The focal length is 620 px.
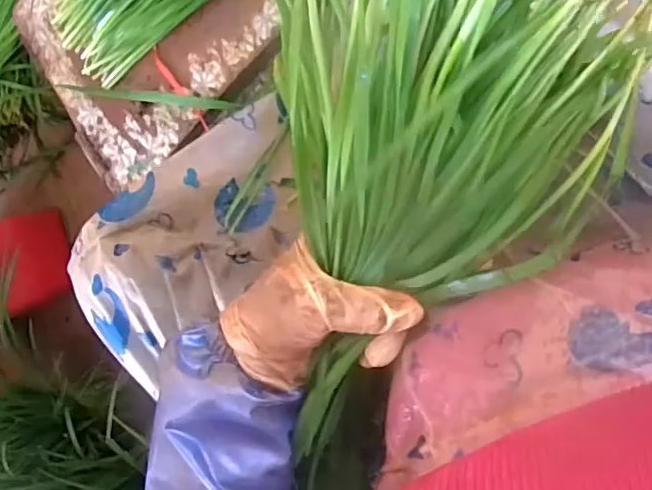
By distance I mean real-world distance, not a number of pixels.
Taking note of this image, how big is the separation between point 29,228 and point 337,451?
75.1 centimetres

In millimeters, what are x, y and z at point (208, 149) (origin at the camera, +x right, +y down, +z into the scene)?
(-100, -76, 498)

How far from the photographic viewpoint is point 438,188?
29.9cm

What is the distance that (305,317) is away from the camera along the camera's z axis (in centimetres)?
31.6

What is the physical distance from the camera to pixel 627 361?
0.820 feet

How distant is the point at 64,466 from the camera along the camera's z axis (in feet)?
2.491

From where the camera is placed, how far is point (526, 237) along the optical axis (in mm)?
334

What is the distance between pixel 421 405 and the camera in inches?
12.32

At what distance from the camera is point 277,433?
0.333 meters

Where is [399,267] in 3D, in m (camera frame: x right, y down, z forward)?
(0.038, 0.011, 0.319)

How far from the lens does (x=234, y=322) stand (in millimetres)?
337

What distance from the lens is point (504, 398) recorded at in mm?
282

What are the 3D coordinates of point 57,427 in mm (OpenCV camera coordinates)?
(-381, 227, 746)
